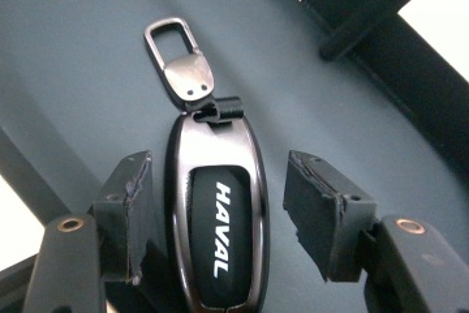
**Question:** How wide should I open the fingers to get around the metal clip?
**Answer:** 2.1 cm

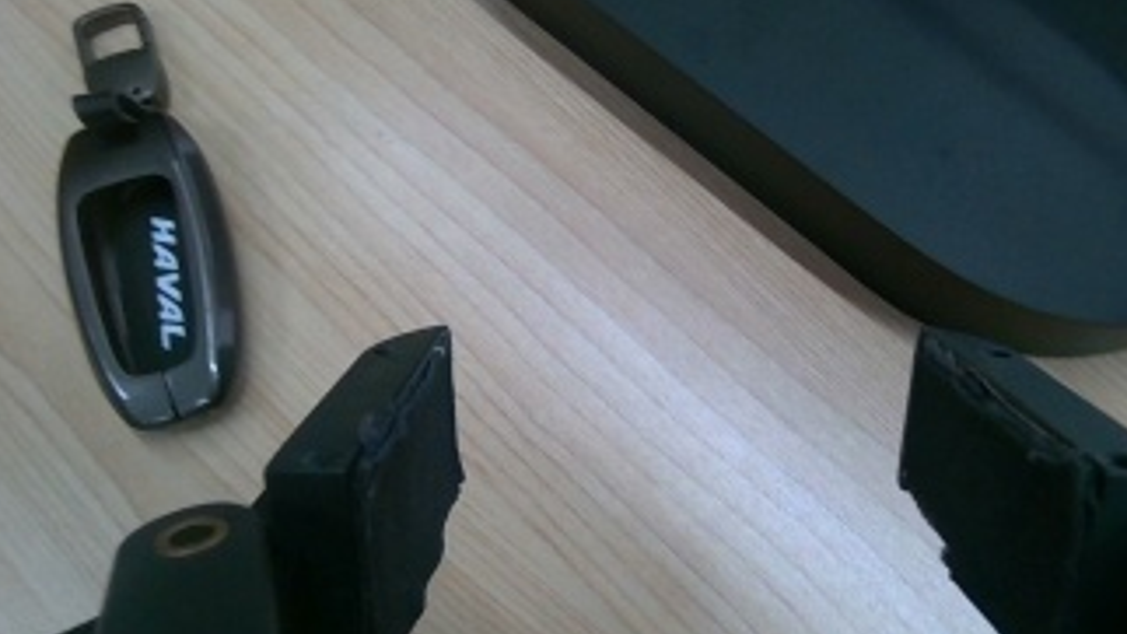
**Question:** How wide should I open the fingers to get around the glossy dark car key fob?
**Answer:** 3.9 cm

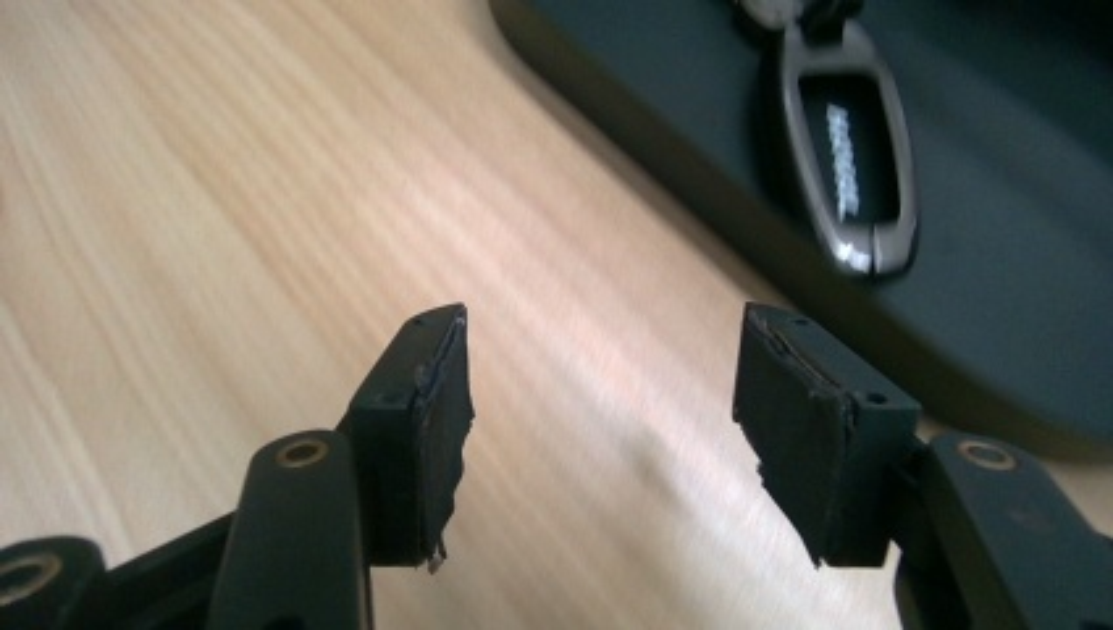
**Question:** How wide should I open the fingers to get around the glossy dark key fob?
**Answer:** 3.8 cm

